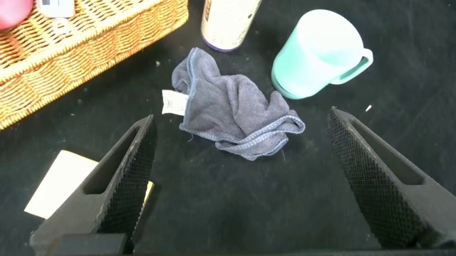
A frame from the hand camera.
Prompt: If the fingers spread to 1cm, is the white tag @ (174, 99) too wide for them? Reply YES or NO.
Response: YES

Prompt: From the grey cloth @ (231, 117), in which camera directions and by how much does the white tag @ (174, 99) lie? Left/right, up/down, forward/back please.
Response: left: 6.0cm, up: 1.9cm, back: 1.3cm

